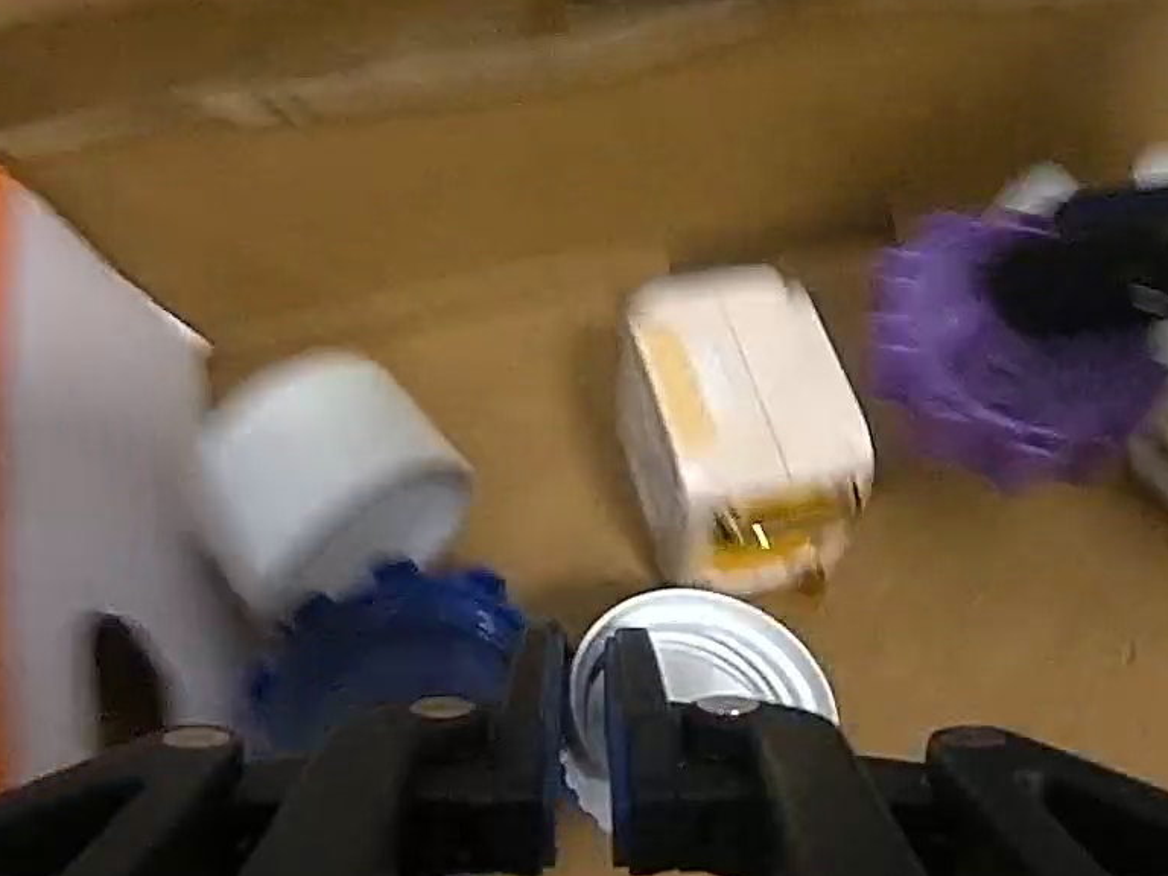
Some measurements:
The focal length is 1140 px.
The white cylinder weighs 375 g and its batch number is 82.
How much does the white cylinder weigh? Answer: 375 g
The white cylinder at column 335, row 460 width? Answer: 4.2 centimeters
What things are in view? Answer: A white cylinder, a white block, a round metallic lid, blue and purple ridged objects, a white panel with an orange edge and black gripper fingers are in view.
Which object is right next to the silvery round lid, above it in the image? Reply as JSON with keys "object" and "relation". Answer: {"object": "white block with a gold-coloured end", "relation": "next to"}
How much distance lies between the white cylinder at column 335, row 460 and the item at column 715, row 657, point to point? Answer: 6.6 centimeters
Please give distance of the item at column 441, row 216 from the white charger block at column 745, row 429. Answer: 8.0 centimeters
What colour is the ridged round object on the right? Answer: Purple
